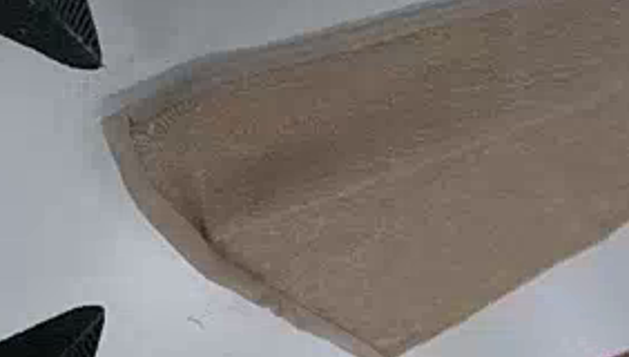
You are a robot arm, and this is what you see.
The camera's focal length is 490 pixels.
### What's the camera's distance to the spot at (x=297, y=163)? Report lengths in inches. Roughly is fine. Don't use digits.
Eleven inches

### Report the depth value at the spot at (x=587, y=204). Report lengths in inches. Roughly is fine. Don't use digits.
Fourteen inches

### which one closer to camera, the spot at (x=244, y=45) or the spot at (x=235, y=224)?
The spot at (x=244, y=45)

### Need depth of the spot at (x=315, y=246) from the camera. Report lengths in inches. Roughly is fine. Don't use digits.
Twelve inches

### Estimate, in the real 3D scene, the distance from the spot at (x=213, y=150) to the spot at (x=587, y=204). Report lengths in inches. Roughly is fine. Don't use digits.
Ten inches

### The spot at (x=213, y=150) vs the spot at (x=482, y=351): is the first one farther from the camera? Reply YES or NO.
NO

